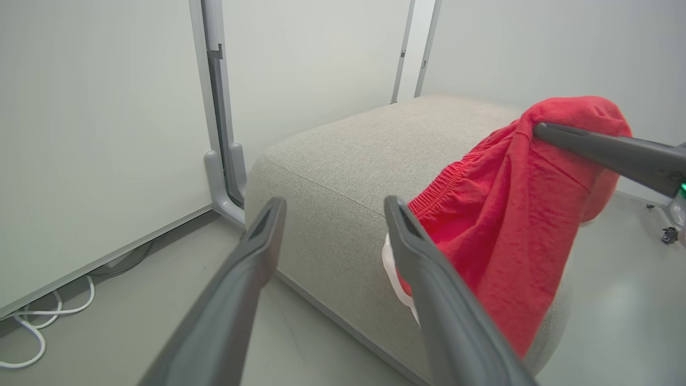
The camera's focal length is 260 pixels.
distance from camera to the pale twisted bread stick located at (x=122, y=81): not in view
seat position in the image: (x=348, y=150)
